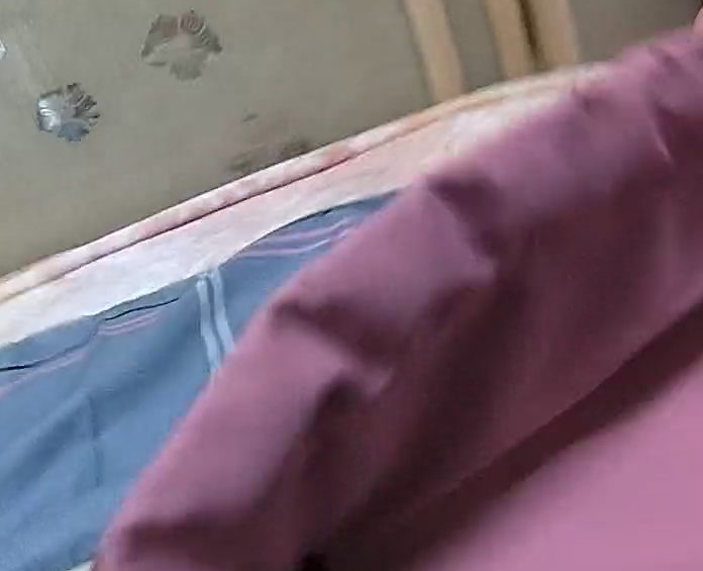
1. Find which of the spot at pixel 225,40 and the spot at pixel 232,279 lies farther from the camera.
The spot at pixel 225,40.
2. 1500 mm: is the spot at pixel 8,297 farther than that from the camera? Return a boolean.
False
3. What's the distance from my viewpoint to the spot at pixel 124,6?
About 663 mm.
